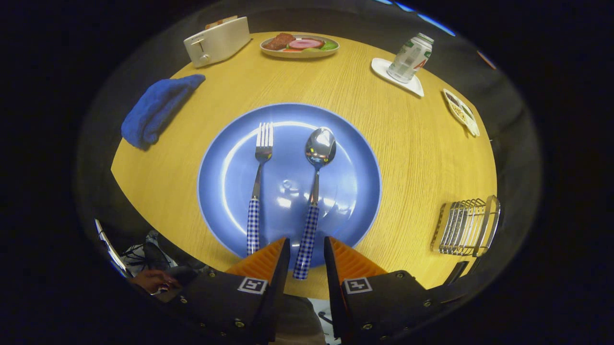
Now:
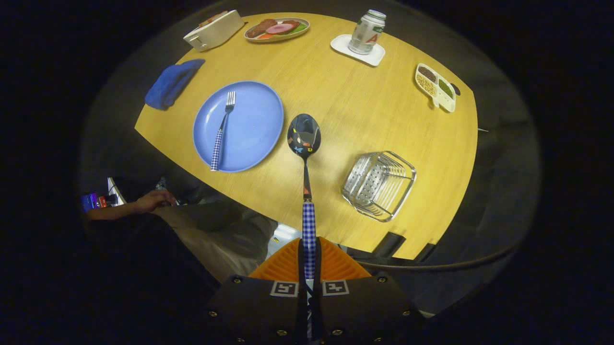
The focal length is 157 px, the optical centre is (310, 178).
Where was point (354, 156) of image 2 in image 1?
[439, 207]
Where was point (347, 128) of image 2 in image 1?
[430, 175]
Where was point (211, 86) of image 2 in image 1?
[218, 115]
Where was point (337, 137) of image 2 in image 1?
[422, 191]
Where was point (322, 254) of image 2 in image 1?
on the gripper
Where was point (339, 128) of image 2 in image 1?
[424, 177]
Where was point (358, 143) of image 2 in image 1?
[439, 192]
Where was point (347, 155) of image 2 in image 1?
[434, 209]
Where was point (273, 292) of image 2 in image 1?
on the gripper
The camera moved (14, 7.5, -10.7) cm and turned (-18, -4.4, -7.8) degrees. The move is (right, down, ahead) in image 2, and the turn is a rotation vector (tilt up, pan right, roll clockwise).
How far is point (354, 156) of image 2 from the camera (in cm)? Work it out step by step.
In image 1: (439, 207)
Lens distortion: too large to triangulate
Estimated depth ≈ 29.2 cm
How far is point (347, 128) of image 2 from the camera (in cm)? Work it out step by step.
In image 1: (430, 175)
Lens distortion: too large to triangulate
Estimated depth ≈ 28.6 cm
